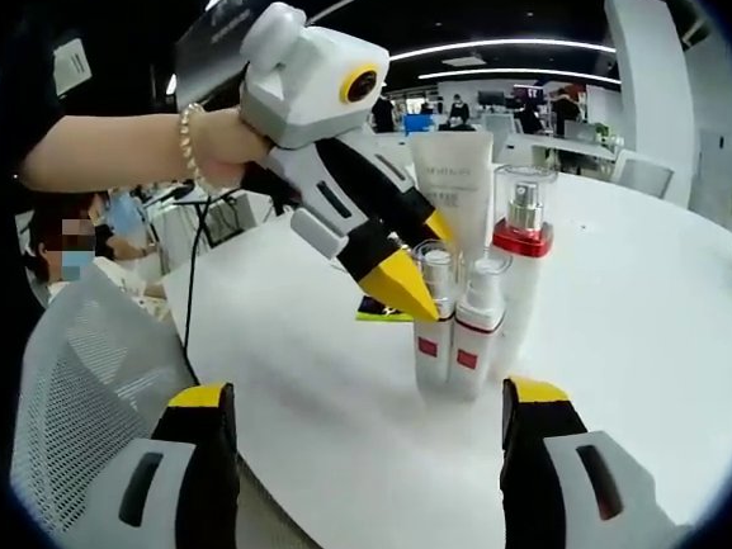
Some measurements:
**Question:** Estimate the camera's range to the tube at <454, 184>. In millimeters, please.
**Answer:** 166 mm

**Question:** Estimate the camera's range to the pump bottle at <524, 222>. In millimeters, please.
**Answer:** 139 mm

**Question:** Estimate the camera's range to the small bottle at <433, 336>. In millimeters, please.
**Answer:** 173 mm

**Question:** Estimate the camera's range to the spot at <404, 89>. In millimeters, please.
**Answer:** 4437 mm

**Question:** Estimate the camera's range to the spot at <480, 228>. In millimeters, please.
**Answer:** 170 mm

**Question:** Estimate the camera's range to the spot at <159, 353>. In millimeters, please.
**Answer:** 256 mm

